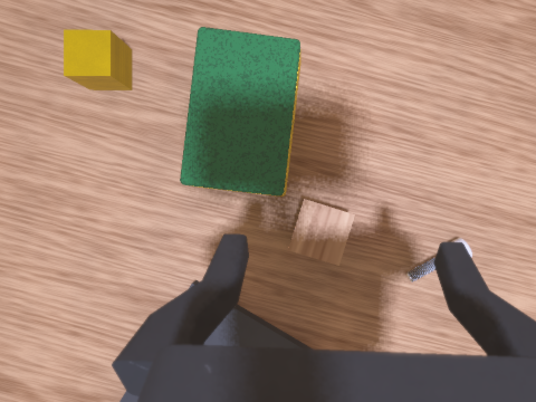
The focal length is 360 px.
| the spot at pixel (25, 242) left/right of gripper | left |
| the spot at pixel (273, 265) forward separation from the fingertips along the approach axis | 3 inches |
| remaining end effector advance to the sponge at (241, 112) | 4 inches |
